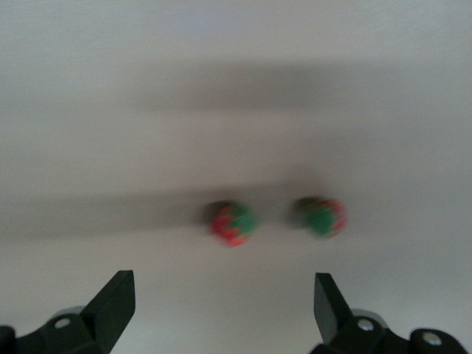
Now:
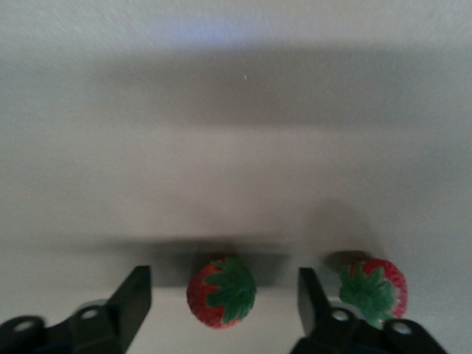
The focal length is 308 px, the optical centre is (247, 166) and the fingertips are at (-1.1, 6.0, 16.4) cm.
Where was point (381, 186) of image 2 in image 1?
[328, 151]
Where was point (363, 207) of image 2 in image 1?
[318, 165]
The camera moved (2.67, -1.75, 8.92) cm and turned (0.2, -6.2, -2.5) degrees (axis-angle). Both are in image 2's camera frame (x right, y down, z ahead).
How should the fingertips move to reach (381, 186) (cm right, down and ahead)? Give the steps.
In image 1: (328, 151)
Lens distortion: small
Corrected for the turn = (328, 151) rotated by (-0.2, 6.2, 2.5) degrees = (365, 156)
Shift in y = 156 - 186 = -30 px
Pixels from centre = 156 - 166 = -10 px
Depth = (focal length * move down - pixels from centre * move ahead) / shift = (308 * (-1.75) - (-10) * 8.92) / (-30) = (-539 - (-89.2)) / (-30) = -449.8 / (-30) = 15.0 cm
Right of the camera = (x - centre x) * depth / focal length = (381 - 247) * 15.0 / 308 = 6.5 cm
Down from the camera = (y - centre y) * depth / focal length = (186 - 166) * 15.0 / 308 = 1.0 cm
From the fingertips = (right, down, depth) - fingertips = (6.5, 1.0, 15.0) - (-1.1, 6.0, 16.4) = (7.6, -5.0, -1.4) cm
Would closing now pinch that exact spot? no
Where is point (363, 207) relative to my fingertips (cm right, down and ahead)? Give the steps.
In image 1: (318, 165)
Lens distortion: small
Corrected for the turn = (318, 165) rotated by (-0.2, 6.2, 2.5) degrees = (354, 170)
Shift in y = 170 - 207 = -37 px
Pixels from centre = 170 - 166 = 4 px
Depth = (focal length * move down - pixels from centre * move ahead) / shift = (308 * (-1.75) - 4 * 8.92) / (-37) = (-539 - 35.68) / (-37) = -574.68 / (-37) = 15.5 cm
Right of the camera = (x - centre x) * depth / focal length = (363 - 247) * 15.5 / 308 = 5.8 cm
Down from the camera = (y - centre y) * depth / focal length = (207 - 166) * 15.5 / 308 = 2.1 cm
From the fingertips = (right, down, depth) - fingertips = (5.8, 2.1, 15.5) - (-1.1, 6.0, 16.4) = (6.9, -3.9, -0.9) cm
Would closing now pinch that exact spot? no
